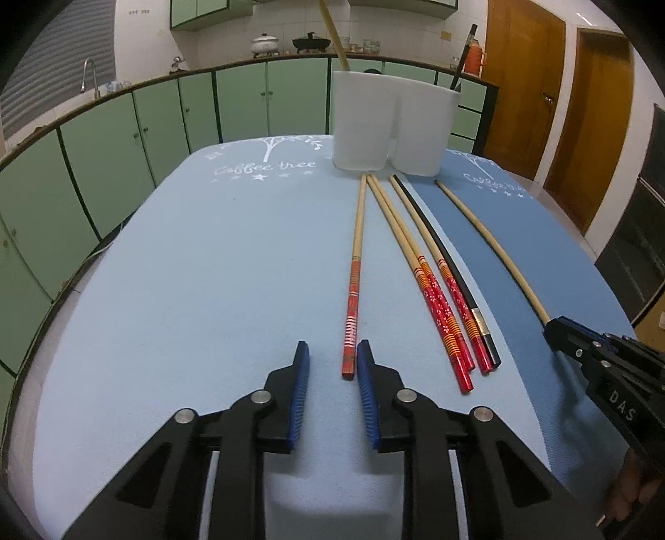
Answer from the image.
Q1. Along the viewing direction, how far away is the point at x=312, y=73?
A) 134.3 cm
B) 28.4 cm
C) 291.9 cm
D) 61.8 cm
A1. A

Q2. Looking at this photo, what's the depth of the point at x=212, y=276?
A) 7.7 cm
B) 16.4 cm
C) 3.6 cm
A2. B

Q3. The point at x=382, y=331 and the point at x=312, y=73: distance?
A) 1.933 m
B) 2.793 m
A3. A

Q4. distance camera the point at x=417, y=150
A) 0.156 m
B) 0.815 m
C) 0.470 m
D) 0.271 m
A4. D

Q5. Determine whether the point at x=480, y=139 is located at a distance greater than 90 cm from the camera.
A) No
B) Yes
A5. B

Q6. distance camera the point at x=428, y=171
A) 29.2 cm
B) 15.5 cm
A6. A

